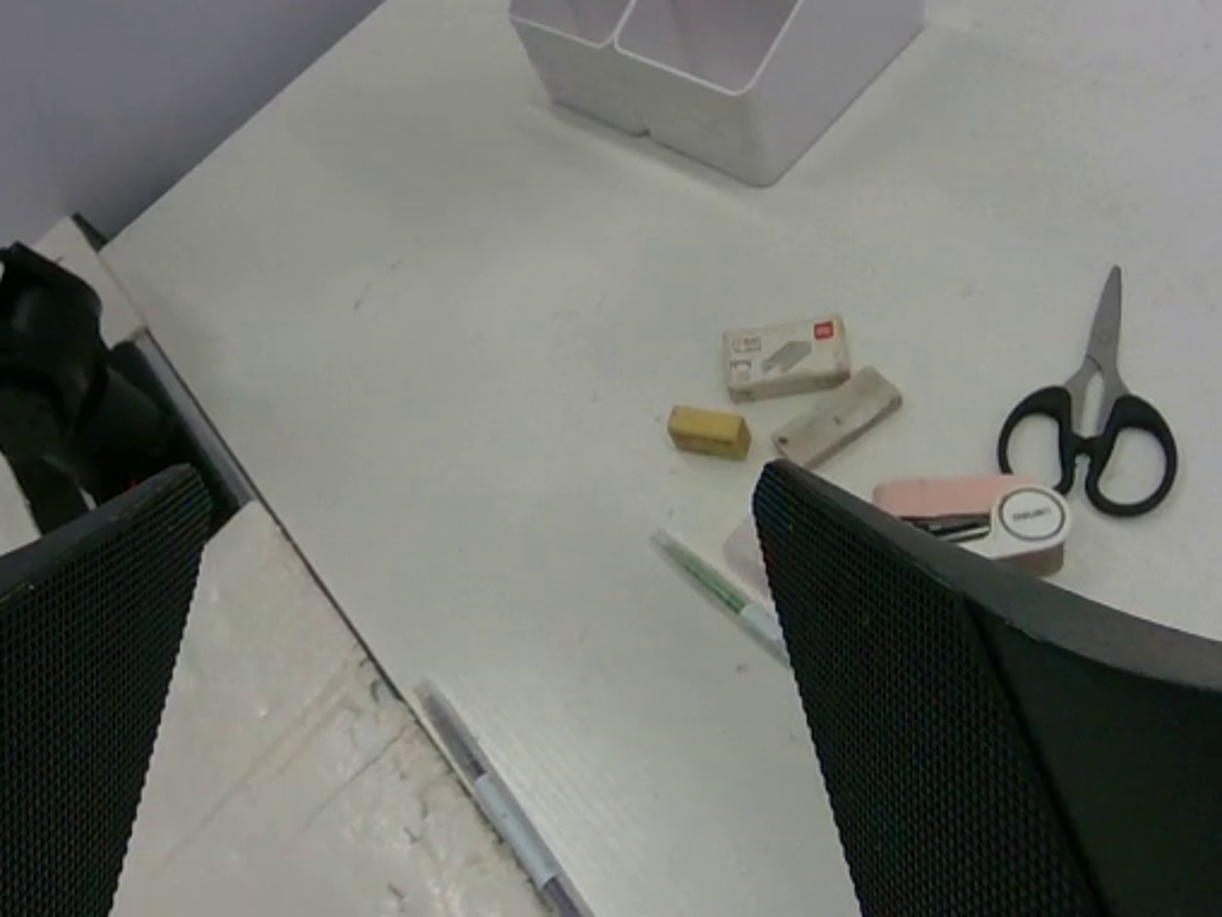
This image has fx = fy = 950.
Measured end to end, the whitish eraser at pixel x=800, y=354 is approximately 5cm.
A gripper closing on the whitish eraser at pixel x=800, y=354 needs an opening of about 3cm.
